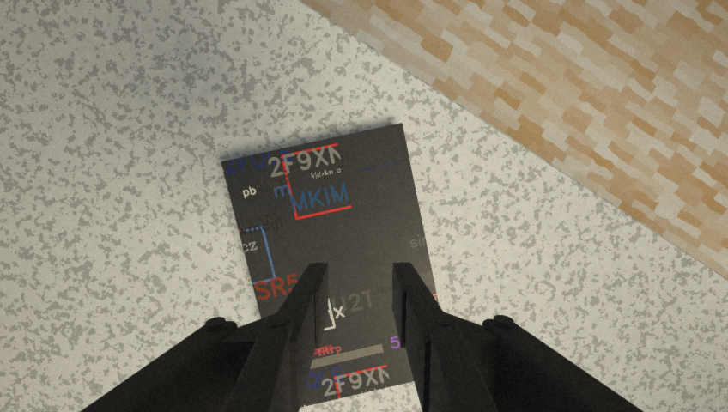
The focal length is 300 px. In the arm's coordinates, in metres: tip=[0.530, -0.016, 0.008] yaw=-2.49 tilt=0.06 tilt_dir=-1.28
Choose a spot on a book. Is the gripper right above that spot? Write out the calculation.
Book: pixel (345, 228)
Spot straight below the gripper: (357, 244)
Error right in the image ≈ -0.009 m
Error up in the image ≈ 0.012 m
Image right, in the arm's axes = (cos(yaw), sin(yaw)) = (cos(-2.49), sin(-2.49)) = (-0.795, -0.606)
Image up, in the arm's axes = (-sin(yaw), cos(yaw)) = (0.606, -0.795)
Move = error right · image right + error up · image up = -0.009 · (-0.795, -0.606) + 0.012 · (0.606, -0.795) = (0.014, -0.004) m
Goal = tip + move = (0.530, -0.016) + (0.014, -0.004) = (0.544, -0.020) m
Length of the move = √(0.014² + (-0.004)²) = 0.015 m
Lined up (within 0.02 m)? 0.015 < 0.02, so yes
